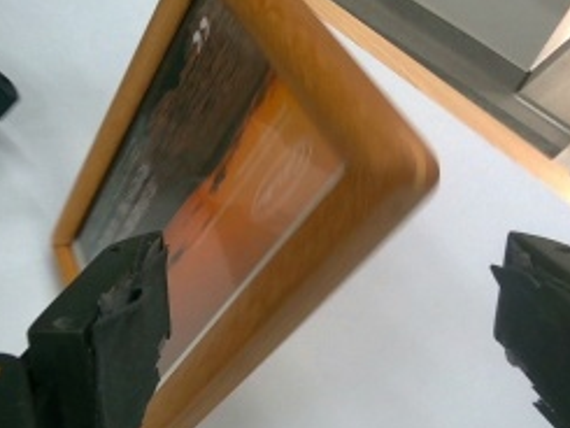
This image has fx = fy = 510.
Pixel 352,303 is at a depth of 27.8 cm.
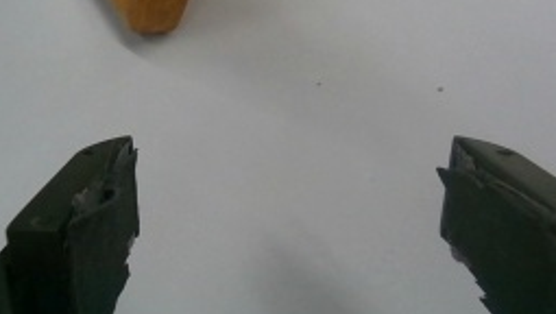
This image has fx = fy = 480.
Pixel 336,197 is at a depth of 16.5 cm.
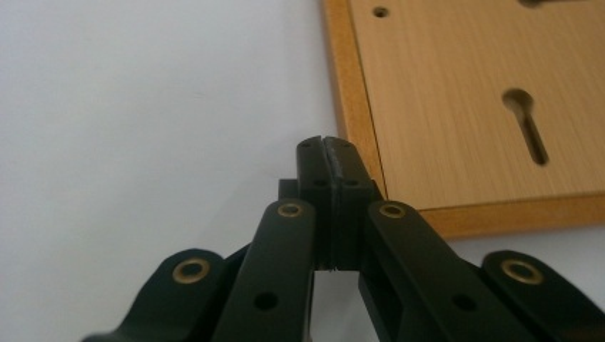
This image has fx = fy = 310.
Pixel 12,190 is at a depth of 13.8 cm.
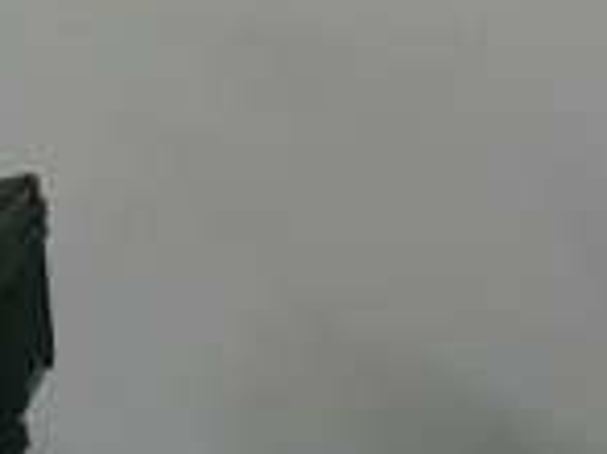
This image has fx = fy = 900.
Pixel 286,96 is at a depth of 16.5 cm.
